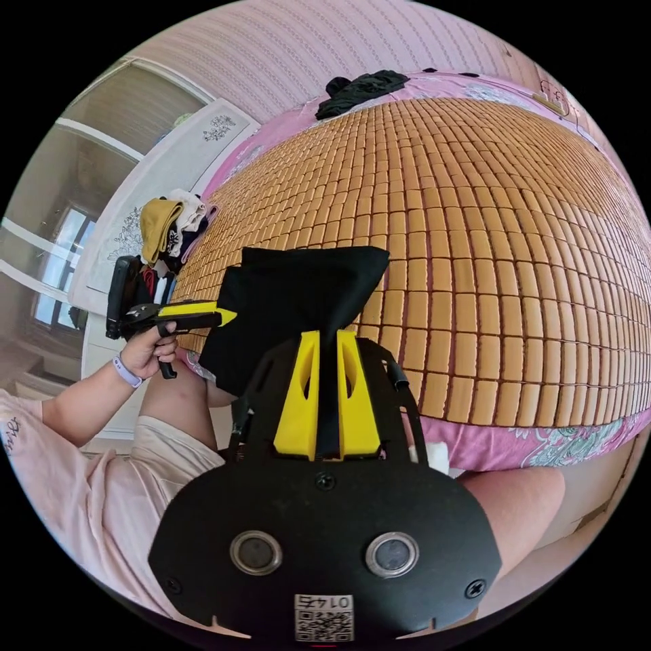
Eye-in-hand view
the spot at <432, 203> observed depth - 18.5 cm
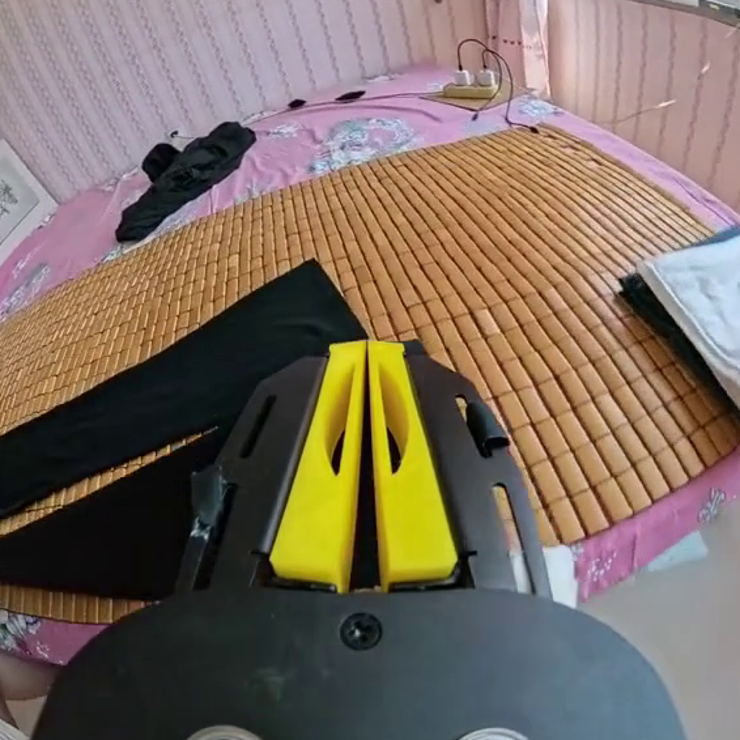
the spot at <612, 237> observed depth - 45.9 cm
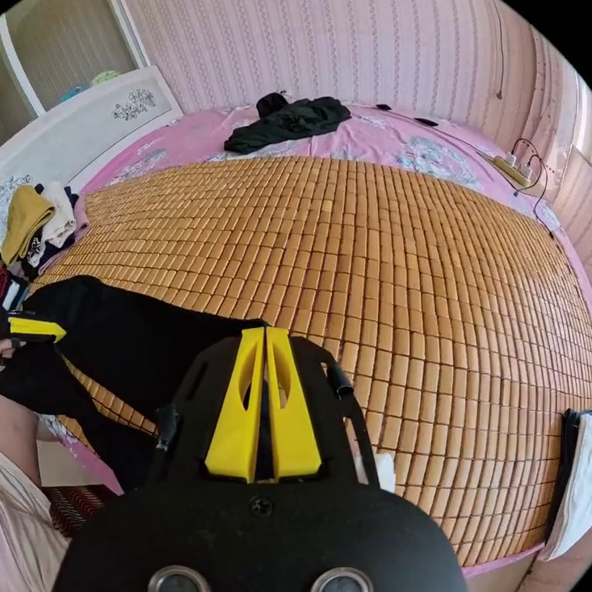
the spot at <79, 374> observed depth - 27.2 cm
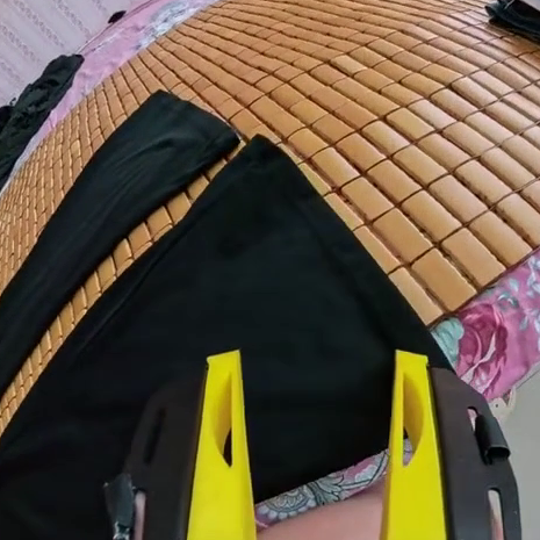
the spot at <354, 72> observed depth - 28.5 cm
